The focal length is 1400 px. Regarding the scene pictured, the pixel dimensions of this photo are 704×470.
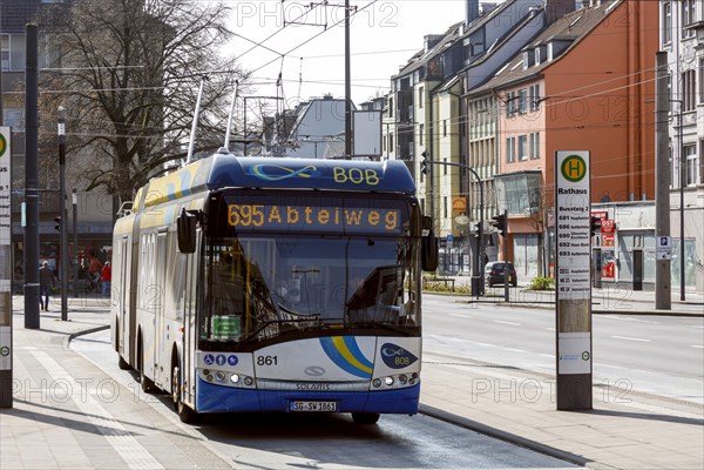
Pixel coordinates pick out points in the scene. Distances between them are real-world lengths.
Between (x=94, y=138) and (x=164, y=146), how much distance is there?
284 centimetres

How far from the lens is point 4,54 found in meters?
79.9

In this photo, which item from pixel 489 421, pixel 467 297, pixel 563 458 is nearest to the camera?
pixel 563 458

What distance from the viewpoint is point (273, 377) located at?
14.2 meters

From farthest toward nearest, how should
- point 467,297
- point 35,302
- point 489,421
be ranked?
point 467,297 > point 35,302 > point 489,421

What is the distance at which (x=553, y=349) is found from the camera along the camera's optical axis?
1188 inches

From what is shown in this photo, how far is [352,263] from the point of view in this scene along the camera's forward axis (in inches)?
570

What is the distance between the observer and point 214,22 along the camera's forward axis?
5434 centimetres

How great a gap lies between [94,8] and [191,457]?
45036 millimetres

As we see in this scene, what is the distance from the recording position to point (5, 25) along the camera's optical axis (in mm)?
78812

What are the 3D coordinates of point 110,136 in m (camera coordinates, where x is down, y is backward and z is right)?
(-3.95, -56.34, -9.72)

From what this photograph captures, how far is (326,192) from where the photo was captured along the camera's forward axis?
14828 mm

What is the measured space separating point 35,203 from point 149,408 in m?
16.9

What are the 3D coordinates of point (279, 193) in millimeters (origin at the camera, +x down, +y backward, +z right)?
(-440, -14750, -762)

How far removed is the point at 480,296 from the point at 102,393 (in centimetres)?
4440

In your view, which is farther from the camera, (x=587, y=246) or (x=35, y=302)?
(x=35, y=302)

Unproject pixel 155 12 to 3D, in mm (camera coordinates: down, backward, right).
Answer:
(-8805, -55344, -7783)

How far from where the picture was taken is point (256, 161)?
1498 cm

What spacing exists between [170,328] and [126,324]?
21.1ft

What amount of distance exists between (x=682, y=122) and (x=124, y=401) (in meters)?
47.1

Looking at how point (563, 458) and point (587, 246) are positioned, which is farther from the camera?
point (587, 246)

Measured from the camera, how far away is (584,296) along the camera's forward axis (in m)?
16.8
